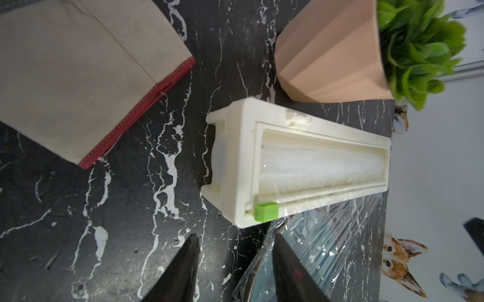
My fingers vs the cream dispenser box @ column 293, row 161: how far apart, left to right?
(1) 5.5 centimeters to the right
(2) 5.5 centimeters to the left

1

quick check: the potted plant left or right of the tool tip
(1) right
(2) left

1

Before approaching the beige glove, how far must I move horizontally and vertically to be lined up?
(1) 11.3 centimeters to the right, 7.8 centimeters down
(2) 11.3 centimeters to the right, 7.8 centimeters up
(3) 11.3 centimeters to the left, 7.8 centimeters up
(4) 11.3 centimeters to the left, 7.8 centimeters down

3

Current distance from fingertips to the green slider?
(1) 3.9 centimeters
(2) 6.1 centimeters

1

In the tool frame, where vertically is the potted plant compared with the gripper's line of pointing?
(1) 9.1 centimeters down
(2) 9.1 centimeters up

2

